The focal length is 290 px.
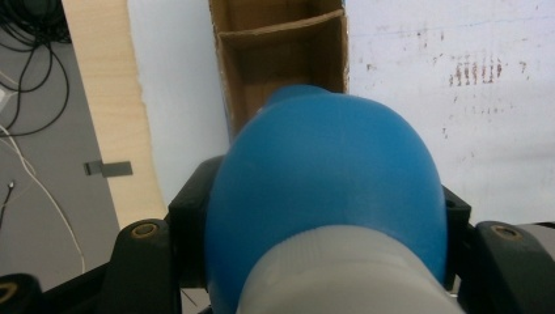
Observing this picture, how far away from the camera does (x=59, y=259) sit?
1178mm

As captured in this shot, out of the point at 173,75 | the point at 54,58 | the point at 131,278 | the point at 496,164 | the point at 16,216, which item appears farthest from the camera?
the point at 16,216

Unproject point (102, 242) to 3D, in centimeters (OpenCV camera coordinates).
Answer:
(-71.9, 34.9, 115.9)

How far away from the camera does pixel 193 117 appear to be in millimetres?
392

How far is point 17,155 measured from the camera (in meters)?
1.07

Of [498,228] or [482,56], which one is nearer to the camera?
[498,228]

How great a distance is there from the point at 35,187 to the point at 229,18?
1202 millimetres

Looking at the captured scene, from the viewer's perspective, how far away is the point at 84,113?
1.03 meters

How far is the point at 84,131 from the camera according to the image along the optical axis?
3.445 ft

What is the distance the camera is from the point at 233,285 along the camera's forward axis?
0.224ft

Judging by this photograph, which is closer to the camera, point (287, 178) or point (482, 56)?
point (287, 178)

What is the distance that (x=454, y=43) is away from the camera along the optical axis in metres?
0.38

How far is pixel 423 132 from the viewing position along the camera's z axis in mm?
404

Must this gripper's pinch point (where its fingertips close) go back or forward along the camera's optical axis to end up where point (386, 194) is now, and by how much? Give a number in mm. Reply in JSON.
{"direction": "back", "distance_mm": 45}

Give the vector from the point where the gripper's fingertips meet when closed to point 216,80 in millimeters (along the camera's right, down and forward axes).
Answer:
(-91, -111, 268)

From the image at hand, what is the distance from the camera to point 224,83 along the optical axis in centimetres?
22.1

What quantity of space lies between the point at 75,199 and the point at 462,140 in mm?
1293

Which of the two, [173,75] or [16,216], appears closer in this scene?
[173,75]

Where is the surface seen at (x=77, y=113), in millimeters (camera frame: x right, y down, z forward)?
(-732, -164, 1033)

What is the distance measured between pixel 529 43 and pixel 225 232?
498mm

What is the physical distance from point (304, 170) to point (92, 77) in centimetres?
43.0

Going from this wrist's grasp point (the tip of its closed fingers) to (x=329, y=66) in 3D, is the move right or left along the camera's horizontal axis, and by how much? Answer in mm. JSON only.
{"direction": "right", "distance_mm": 39}

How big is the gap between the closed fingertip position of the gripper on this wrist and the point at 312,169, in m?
0.04

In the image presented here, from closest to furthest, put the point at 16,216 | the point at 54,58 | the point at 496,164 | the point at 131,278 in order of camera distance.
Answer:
the point at 131,278 < the point at 496,164 < the point at 54,58 < the point at 16,216

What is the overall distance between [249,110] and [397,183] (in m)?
0.33

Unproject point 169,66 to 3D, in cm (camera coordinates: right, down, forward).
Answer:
(-14.3, -12.2, 37.5)

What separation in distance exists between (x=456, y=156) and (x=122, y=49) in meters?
0.49
